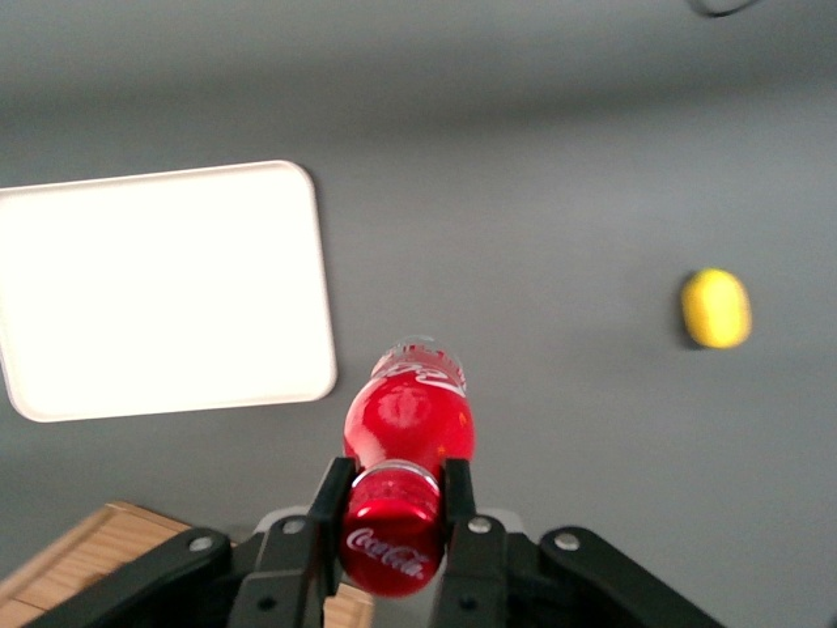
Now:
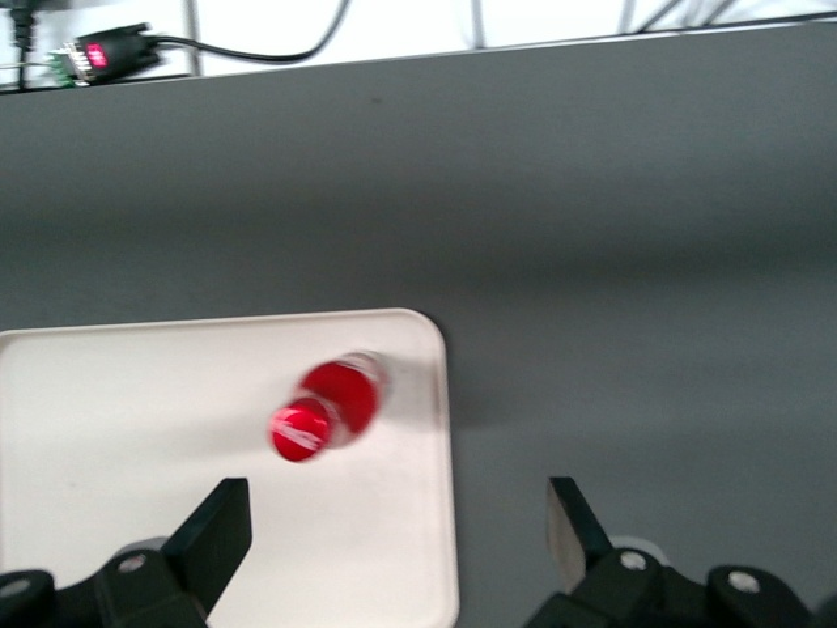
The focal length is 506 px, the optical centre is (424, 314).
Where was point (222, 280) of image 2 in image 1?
[144, 148]
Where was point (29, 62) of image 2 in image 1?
out of view
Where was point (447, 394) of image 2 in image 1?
[318, 229]
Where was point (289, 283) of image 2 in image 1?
[195, 148]
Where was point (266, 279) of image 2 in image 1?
[177, 146]
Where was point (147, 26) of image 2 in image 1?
out of view
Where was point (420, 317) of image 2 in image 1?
[293, 167]
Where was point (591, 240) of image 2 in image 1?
[423, 105]
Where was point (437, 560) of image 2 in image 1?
[318, 350]
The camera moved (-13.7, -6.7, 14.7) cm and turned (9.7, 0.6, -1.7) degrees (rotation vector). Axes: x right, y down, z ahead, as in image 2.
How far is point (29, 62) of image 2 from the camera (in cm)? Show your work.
Same point in image 1: out of view, so can't triangulate
Depth by eye ≈ 45.2 cm
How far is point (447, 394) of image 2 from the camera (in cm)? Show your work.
Same point in image 1: (318, 229)
Lens distortion: small
Corrected for the turn = (318, 229) rotated by (-9.7, -0.6, 1.7) degrees = (315, 312)
Disparity in x = 315 - 447 = -132 px
Pixels from centre = 315 - 424 = -109 px
Depth = (focal length * move right - pixels from centre * move ahead) / disparity = (506 * (-13.7) - (-109) * 14.7) / (-132) = (-6932.2 - (-1602.3)) / (-132) = -5329.9 / (-132) = 40.4 cm
